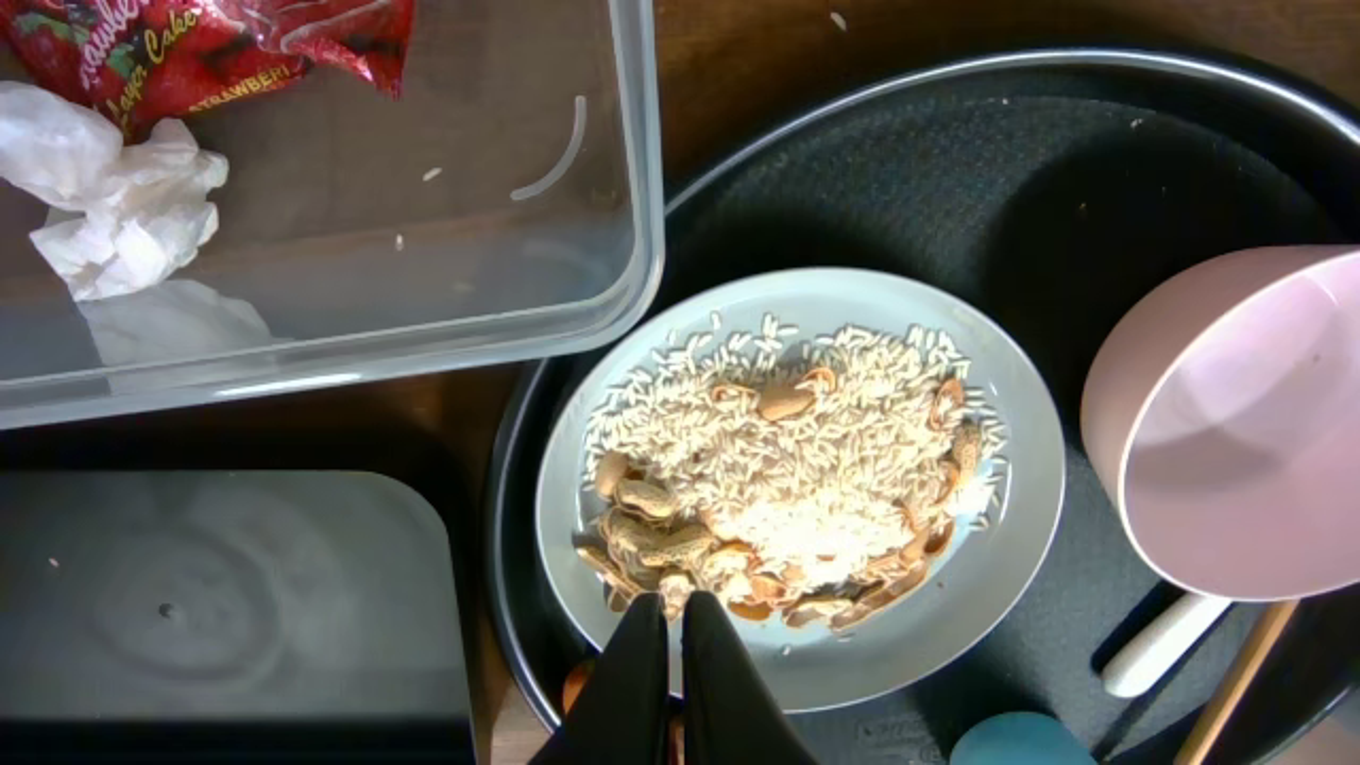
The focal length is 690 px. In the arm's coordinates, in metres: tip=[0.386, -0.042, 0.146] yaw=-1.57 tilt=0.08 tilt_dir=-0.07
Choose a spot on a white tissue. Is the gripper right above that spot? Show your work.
White tissue: at (139, 188)
Spot straight below the gripper: (677, 326)
Offset right in the image ~ -0.156 m
Offset up in the image ~ 0.045 m
Image right, in the arm's axes = (cos(yaw), sin(yaw)) = (cos(-1.57), sin(-1.57)) = (0.001, -1.000)
Image up, in the arm's axes = (-sin(yaw), cos(yaw)) = (1.000, 0.001)
Move = offset right * image right + offset up * image up = -0.156 * (0.001, -1.000) + 0.045 * (1.000, 0.001) = (0.045, 0.156) m
Goal = tip + move = (0.386, -0.042) + (0.045, 0.156) = (0.431, 0.114) m
Length of the move = sqrt(0.045**2 + 0.156**2) = 0.162 m
Lined up (within 0.02 m)? 0.162 >= 0.02, so no
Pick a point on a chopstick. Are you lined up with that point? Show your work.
Chopstick: at (1201, 734)
Spot straight below the gripper: (677, 326)
Offset right in the image ~ 0.227 m
Offset up in the image ~ -0.180 m
Image right, in the arm's axes = (cos(yaw), sin(yaw)) = (cos(-1.57), sin(-1.57)) = (0.001, -1.000)
Image up, in the arm's axes = (-sin(yaw), cos(yaw)) = (1.000, 0.001)
Move = offset right * image right + offset up * image up = 0.227 * (0.001, -1.000) + (-0.180) * (1.000, 0.001) = (-0.180, -0.227) m
Goal = tip + move = (0.386, -0.042) + (-0.180, -0.227) = (0.206, -0.269) m
Length of the move = sqrt((-0.180)**2 + (-0.227)**2) = 0.290 m
Lined up (within 0.02 m)? 0.290 >= 0.02, so no
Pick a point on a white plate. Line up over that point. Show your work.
White plate: at (823, 670)
Spot straight below the gripper: (677, 326)
Offset right in the image ~ 0.062 m
Offset up in the image ~ -0.150 m
Image right, in the arm's axes = (cos(yaw), sin(yaw)) = (cos(-1.57), sin(-1.57)) = (0.001, -1.000)
Image up, in the arm's axes = (-sin(yaw), cos(yaw)) = (1.000, 0.001)
Move = offset right * image right + offset up * image up = 0.062 * (0.001, -1.000) + (-0.150) * (1.000, 0.001) = (-0.150, -0.062) m
Goal = tip + move = (0.386, -0.042) + (-0.150, -0.062) = (0.236, -0.104) m
Length of the move = sqrt((-0.150)**2 + (-0.062)**2) = 0.162 m
Lined up already (within 0.02 m)? 0.162 >= 0.02, so no
